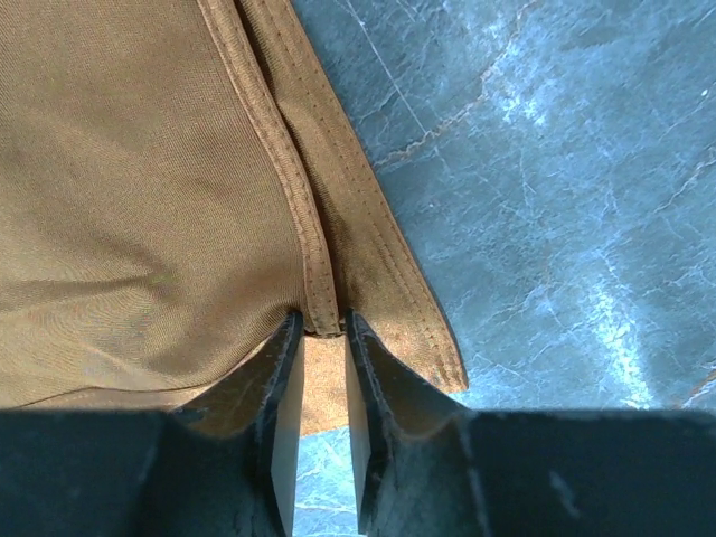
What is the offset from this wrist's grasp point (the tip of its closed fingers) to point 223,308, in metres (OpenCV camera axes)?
(-0.033, -0.004, 0.006)

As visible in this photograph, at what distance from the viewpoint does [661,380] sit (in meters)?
0.16

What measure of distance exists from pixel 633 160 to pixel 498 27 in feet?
0.16

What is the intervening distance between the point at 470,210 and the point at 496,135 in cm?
2.1

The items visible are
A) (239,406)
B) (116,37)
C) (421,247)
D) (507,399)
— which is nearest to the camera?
(239,406)

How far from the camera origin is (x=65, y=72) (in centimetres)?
11.9

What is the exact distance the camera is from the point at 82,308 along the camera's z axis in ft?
0.52

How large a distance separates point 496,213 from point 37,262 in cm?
14.3

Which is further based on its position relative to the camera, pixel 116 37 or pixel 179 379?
pixel 179 379

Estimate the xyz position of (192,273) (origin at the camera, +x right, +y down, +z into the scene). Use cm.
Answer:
(-5.2, 0.2, 14.8)

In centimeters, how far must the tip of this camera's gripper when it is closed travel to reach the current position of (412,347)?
3.1

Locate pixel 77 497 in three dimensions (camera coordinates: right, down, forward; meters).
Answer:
(-0.018, 0.015, 0.030)

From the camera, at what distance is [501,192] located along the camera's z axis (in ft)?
0.43

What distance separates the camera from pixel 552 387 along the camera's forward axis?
0.17 m

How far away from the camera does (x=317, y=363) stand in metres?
0.17

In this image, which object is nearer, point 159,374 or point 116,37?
point 116,37

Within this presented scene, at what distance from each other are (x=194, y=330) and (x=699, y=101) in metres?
0.15

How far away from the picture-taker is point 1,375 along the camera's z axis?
0.18 m

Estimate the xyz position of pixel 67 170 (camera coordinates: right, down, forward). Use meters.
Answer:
(-0.083, -0.028, 0.134)

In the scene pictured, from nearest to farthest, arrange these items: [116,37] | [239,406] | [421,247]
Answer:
[239,406]
[116,37]
[421,247]

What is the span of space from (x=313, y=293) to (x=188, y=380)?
0.06 meters

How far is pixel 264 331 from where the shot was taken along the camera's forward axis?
0.521 feet

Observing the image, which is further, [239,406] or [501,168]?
[501,168]

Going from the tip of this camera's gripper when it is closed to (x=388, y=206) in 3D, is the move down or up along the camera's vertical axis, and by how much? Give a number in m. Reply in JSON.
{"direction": "up", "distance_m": 0.035}

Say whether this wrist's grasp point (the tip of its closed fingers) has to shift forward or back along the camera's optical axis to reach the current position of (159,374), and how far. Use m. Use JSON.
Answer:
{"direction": "forward", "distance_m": 0.022}

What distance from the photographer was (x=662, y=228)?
134mm
